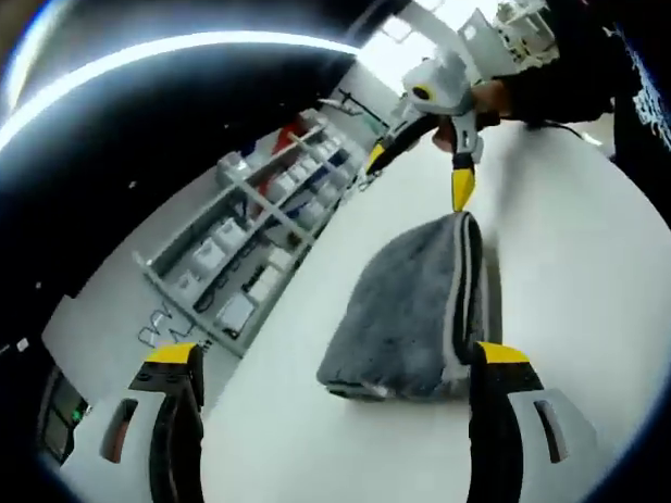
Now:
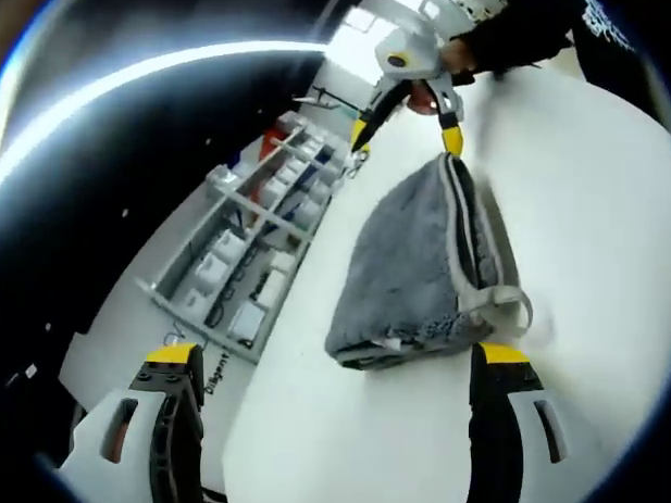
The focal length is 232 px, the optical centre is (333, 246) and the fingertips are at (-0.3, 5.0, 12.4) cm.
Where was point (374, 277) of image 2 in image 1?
[373, 321]
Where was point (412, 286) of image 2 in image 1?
[407, 342]
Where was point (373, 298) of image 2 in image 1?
[370, 343]
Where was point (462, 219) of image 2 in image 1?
[464, 289]
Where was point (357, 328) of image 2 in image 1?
[350, 370]
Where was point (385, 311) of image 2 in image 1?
[379, 361]
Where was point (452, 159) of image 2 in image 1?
[469, 220]
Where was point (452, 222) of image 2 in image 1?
[455, 292]
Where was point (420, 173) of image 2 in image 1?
[434, 225]
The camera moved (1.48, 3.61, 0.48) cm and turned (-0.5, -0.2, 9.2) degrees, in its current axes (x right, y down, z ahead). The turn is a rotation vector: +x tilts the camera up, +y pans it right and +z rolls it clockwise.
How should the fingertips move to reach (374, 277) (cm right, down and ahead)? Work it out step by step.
Same point in image 1: (373, 321)
Lens distortion: too large to triangulate
Depth by eye ≈ 19.0 cm
Right of the camera = (x - centre x) × depth / focal length = (374 - 333) × 19.0 / 232 = 3.4 cm
Down from the camera = (y - centre y) × depth / focal length = (277 - 246) × 19.0 / 232 = 2.5 cm
From the fingertips = (right, down, depth) - fingertips = (3.4, 2.5, 19.0) - (-0.3, 5.0, 12.4) = (3.7, -2.5, 6.6) cm
Is that point where the fingertips would close? no
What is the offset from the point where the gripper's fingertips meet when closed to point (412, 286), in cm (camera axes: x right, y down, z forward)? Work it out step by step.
Same point in image 1: (407, 342)
Lens distortion: too large to triangulate
Depth by eye ≈ 14.4 cm
Right of the camera ≈ 5.2 cm
Down from the camera ≈ 2.7 cm
From the fingertips = (right, down, depth) - fingertips = (5.2, 2.7, 14.4) - (-0.3, 5.0, 12.4) = (5.5, -2.3, 2.0) cm
Is that point where the fingertips would close? no
